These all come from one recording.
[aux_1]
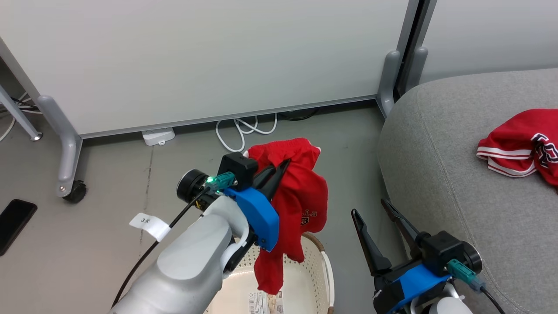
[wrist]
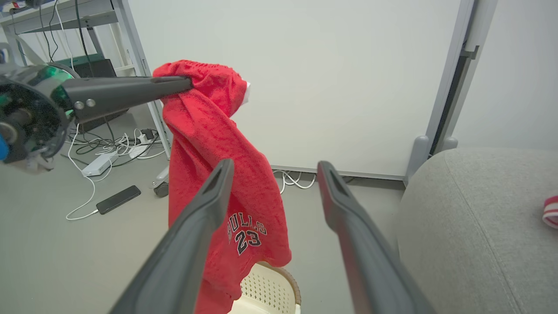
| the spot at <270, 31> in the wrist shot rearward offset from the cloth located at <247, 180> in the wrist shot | 451 mm |
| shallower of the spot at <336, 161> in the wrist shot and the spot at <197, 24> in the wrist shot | the spot at <197, 24> in the wrist shot |
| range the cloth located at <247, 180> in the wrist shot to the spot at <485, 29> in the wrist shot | 692 mm |
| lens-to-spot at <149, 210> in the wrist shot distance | 809 mm |
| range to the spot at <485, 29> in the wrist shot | 479 mm |
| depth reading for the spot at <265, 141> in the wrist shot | 819 mm |
